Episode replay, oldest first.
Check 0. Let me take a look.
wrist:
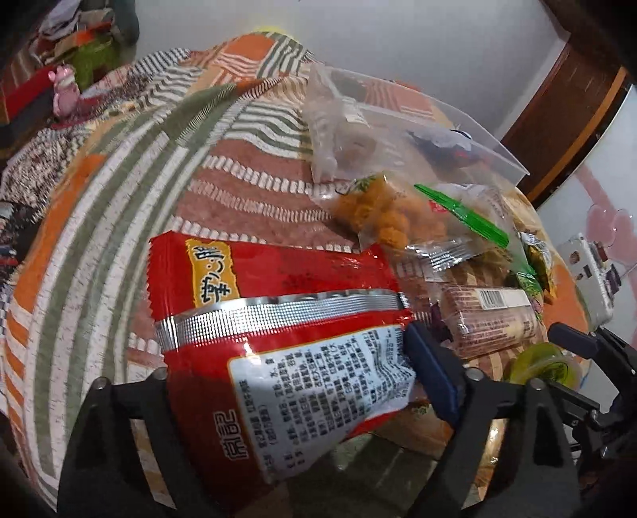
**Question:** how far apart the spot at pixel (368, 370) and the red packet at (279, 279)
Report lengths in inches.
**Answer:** 1.7 inches

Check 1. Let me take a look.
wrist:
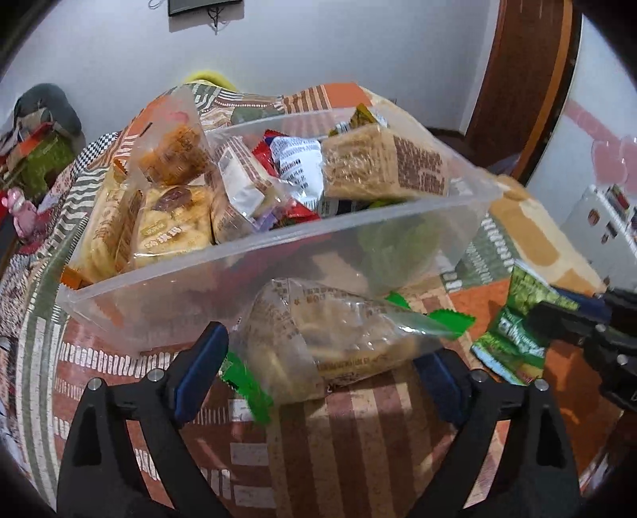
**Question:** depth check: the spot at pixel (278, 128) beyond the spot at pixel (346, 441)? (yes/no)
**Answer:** Yes

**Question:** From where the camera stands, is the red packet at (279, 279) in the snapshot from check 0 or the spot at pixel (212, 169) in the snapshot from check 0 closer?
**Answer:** The red packet at (279, 279) in the snapshot from check 0

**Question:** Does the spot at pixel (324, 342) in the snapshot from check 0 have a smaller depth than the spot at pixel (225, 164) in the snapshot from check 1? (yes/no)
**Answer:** Yes

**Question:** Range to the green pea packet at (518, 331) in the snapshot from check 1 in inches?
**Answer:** 4.0 inches

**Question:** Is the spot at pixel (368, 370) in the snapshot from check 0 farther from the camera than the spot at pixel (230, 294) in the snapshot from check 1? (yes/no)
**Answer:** No

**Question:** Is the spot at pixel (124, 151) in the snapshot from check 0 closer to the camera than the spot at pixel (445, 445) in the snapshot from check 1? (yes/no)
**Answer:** No

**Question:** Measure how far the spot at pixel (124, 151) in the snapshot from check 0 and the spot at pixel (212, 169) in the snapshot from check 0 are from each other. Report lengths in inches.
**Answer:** 3.2 inches

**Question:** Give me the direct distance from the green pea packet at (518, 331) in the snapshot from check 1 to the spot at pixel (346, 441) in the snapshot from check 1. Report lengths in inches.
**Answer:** 4.4 inches

